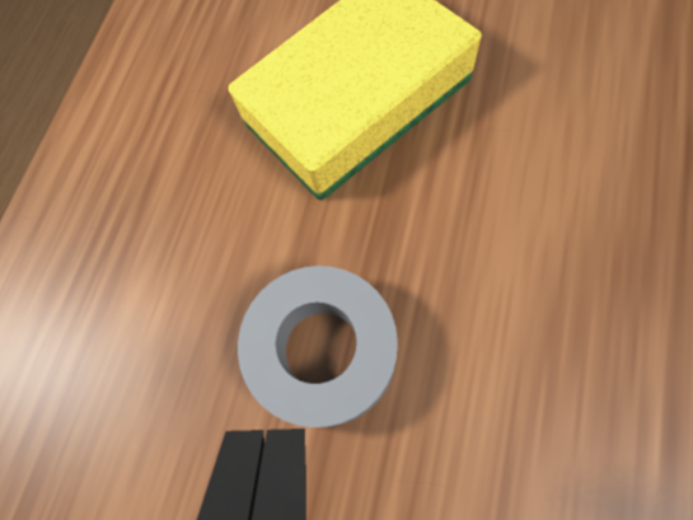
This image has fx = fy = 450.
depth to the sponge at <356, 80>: 20 cm
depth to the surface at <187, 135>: 24 cm
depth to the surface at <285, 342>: 19 cm
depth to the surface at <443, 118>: 23 cm
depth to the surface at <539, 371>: 18 cm
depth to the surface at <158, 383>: 19 cm
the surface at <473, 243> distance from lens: 20 cm
